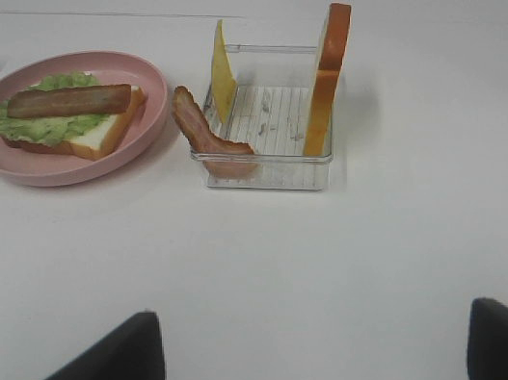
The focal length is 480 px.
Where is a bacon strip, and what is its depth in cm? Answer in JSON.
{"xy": [99, 98], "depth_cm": 52.0}
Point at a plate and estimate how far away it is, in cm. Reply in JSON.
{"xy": [22, 167], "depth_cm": 49.0}
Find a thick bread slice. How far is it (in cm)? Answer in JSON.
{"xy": [333, 42], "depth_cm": 42.4}
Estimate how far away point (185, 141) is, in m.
0.523
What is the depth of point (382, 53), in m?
0.631
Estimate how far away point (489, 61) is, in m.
0.618
